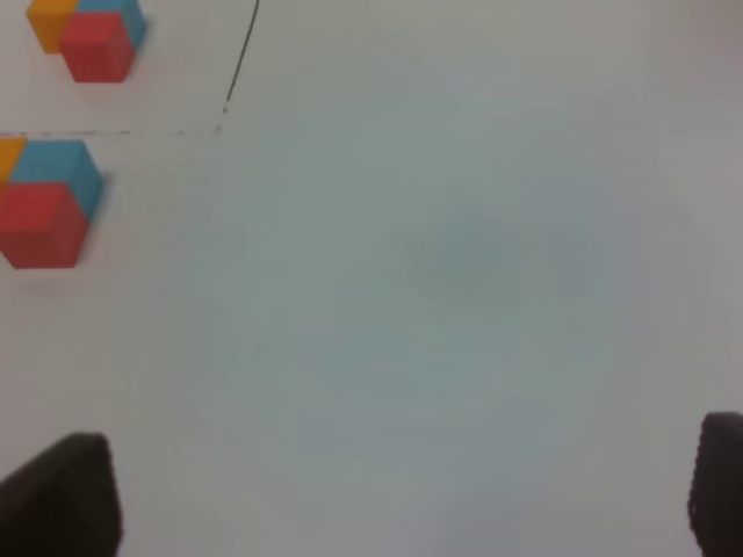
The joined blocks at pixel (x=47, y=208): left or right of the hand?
left
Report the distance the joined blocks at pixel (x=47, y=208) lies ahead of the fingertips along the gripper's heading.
about 12.8 inches
